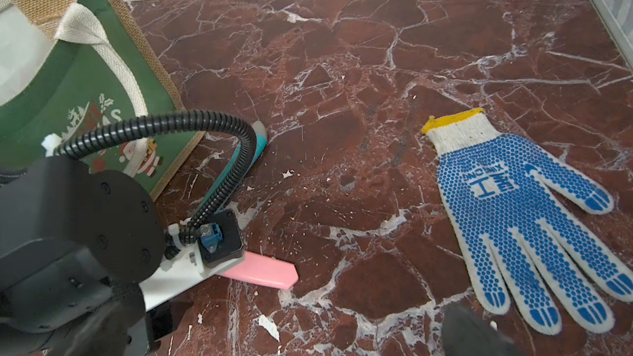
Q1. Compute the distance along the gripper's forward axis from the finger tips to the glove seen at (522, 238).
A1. ~0.176 m.

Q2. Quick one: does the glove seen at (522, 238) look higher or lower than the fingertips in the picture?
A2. Higher.

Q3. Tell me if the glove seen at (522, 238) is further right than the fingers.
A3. Yes.

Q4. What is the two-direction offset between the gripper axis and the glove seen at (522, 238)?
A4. Right by 0.232 m / down by 0.136 m.

